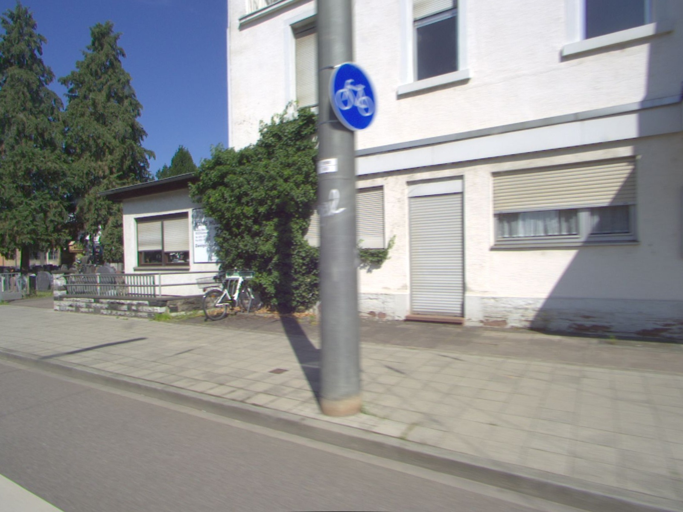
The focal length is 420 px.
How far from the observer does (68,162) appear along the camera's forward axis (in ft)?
85.7

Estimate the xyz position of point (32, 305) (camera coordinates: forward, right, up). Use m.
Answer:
(13.56, -10.08, -1.56)

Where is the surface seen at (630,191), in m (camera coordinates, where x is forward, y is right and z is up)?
(6.61, 4.52, 0.97)

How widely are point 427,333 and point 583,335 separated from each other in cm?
250

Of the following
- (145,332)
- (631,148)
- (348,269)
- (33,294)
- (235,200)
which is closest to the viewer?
(631,148)

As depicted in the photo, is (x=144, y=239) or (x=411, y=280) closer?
(x=411, y=280)

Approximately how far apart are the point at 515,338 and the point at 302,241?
441cm

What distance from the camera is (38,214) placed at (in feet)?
76.8

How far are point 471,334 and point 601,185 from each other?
3115 mm

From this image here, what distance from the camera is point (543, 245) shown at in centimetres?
723

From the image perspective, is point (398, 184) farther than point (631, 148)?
Yes

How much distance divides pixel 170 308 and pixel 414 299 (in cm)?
608

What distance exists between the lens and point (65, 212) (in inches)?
1146

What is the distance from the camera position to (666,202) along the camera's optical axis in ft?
21.0

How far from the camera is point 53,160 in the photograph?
24388 mm

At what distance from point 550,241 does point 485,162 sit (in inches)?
69.7

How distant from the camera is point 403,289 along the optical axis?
868cm

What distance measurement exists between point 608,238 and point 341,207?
512cm

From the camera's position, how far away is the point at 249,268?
409 inches

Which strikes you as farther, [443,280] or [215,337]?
[443,280]

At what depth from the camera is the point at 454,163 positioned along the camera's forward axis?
26.3ft

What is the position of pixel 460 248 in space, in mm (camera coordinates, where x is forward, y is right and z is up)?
(8007, 2264, 127)

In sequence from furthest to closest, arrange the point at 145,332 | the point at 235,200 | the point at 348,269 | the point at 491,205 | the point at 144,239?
the point at 144,239 → the point at 235,200 → the point at 348,269 → the point at 145,332 → the point at 491,205
